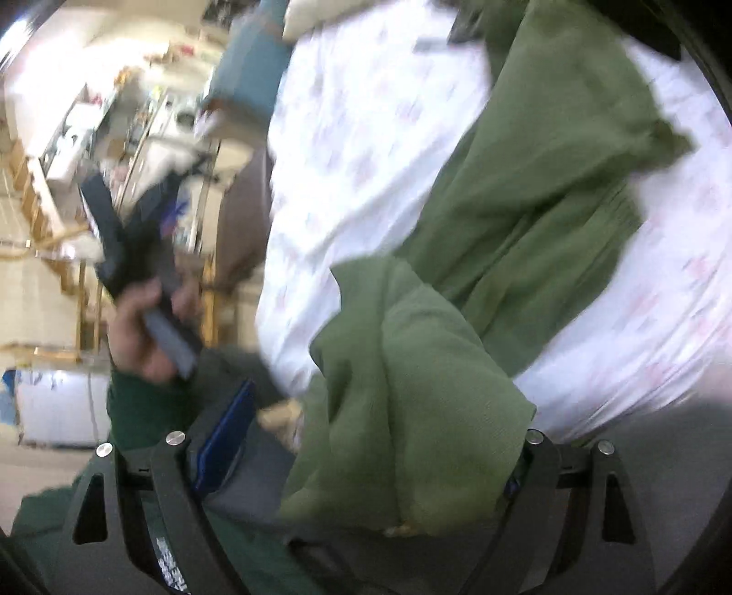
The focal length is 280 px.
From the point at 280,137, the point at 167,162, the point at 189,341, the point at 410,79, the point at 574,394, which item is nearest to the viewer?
the point at 574,394

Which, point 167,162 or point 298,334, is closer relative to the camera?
point 298,334

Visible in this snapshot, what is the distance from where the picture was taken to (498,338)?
235 mm

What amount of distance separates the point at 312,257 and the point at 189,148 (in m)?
2.655

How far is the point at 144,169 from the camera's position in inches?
71.36

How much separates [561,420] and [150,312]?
39.1 cm

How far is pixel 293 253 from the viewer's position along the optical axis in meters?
0.497

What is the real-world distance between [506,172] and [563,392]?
211 millimetres

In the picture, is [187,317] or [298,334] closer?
[187,317]

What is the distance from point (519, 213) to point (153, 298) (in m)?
0.350

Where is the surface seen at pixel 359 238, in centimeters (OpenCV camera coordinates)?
(0.9, -9.9, 41.2)

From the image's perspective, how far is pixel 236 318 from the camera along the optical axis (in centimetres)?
159.4

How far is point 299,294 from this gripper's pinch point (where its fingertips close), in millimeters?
329

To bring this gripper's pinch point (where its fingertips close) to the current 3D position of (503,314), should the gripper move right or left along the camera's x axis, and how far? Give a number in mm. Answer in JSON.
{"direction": "right", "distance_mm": 137}

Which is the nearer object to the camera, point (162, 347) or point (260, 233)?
point (162, 347)

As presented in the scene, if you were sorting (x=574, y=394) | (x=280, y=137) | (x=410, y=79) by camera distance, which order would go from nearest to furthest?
(x=574, y=394) → (x=410, y=79) → (x=280, y=137)

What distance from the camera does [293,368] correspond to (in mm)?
433

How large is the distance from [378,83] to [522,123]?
1.135ft

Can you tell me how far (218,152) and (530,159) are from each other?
3024 mm

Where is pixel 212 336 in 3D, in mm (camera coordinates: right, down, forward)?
(-833, 181, 1510)

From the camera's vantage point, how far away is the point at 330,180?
464 millimetres

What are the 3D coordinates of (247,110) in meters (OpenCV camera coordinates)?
(-0.261, -0.477, 0.536)

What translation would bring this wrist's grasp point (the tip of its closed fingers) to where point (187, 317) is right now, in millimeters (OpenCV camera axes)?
(-164, -25, 114)

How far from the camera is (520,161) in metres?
0.209

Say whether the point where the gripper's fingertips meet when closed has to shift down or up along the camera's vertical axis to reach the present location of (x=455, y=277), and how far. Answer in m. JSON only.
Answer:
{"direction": "up", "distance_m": 0.064}

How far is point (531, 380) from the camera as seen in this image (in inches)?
8.51

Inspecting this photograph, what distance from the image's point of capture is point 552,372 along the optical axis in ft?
0.666
